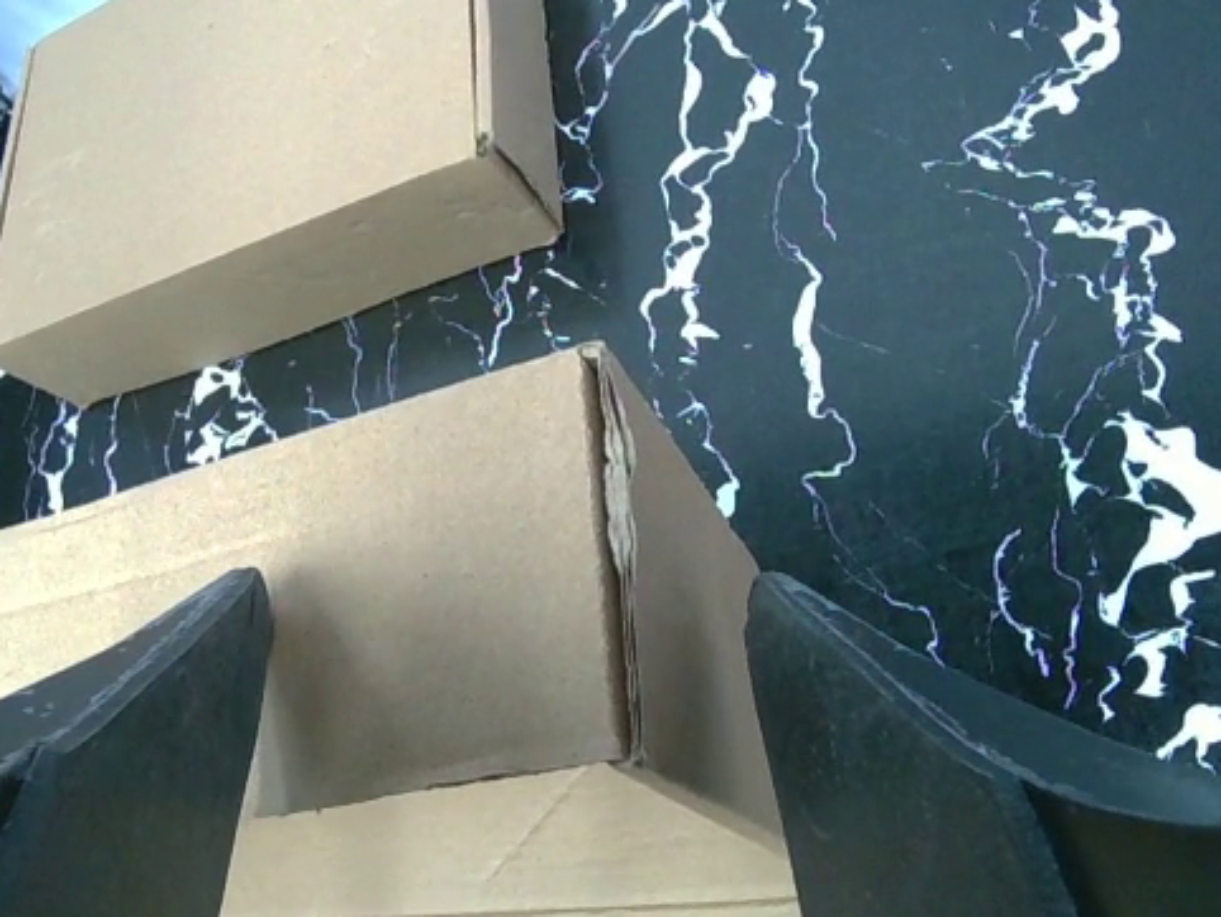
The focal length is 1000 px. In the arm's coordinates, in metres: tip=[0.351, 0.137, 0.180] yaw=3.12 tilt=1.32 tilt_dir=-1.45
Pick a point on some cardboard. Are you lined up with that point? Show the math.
Cardboard: pixel (586, 915)
Where the gripper would land, going straight down: (507, 598)
Gap right in the image ≈ -0.064 m (measured parallel to the ground, though from here the point appears right of the landing spot)
Gap up in the image ≈ -0.045 m
Image right, in the arm's axes = (cos(yaw), sin(yaw)) = (cos(3.12), sin(3.12)) = (-1.000, 0.022)
Image up, in the arm's axes = (-sin(yaw), cos(yaw)) = (-0.022, -1.000)
Move = gap right × image right + gap up × image up = -0.064 × (-1.000, 0.022) + (-0.045) × (-0.022, -1.000) = (0.065, 0.044) m
Goal = tip + move = (0.351, 0.137) + (0.065, 0.044) = (0.416, 0.181) m
Distance to move = √(0.065² + 0.044²) = 0.078 m
Lined up (within 0.02 m)? 0.078 ≥ 0.02, so no
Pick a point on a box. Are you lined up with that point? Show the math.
Box: pixel (297, 130)
Where the gripper would land, going straight down: (507, 598)
Gap right in the image ≈ -0.144 m
Gap up in the image ≈ 0.230 m
Image right, in the arm's axes = (cos(yaw), sin(yaw)) = (cos(3.12), sin(3.12)) = (-1.000, 0.022)
Image up, in the arm's axes = (-sin(yaw), cos(yaw)) = (-0.022, -1.000)
Move = gap right × image right + gap up × image up = -0.144 × (-1.000, 0.022) + 0.230 × (-0.022, -1.000) = (0.139, -0.233) m
Goal = tip + move = (0.351, 0.137) + (0.139, -0.233) = (0.490, -0.096) m
Distance to move = √(0.139² + (-0.233)²) = 0.271 m
Lined up (within 0.02 m)? 0.271 ≥ 0.02, so no
